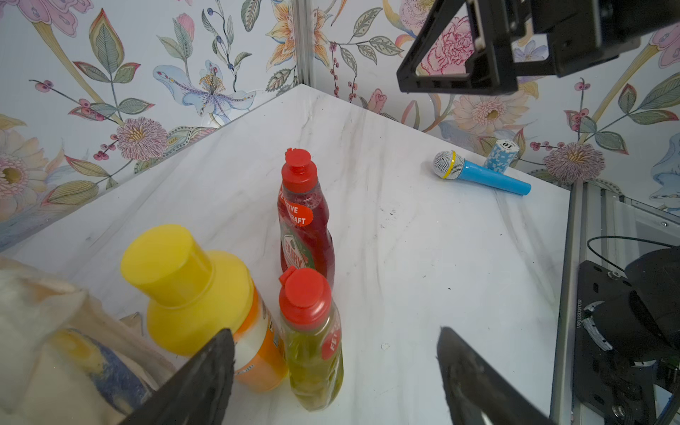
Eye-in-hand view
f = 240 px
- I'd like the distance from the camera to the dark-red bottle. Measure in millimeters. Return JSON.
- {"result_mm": 204}
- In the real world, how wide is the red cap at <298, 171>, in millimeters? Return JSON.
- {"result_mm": 29}
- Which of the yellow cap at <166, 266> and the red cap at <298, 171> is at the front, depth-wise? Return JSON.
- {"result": "yellow cap"}
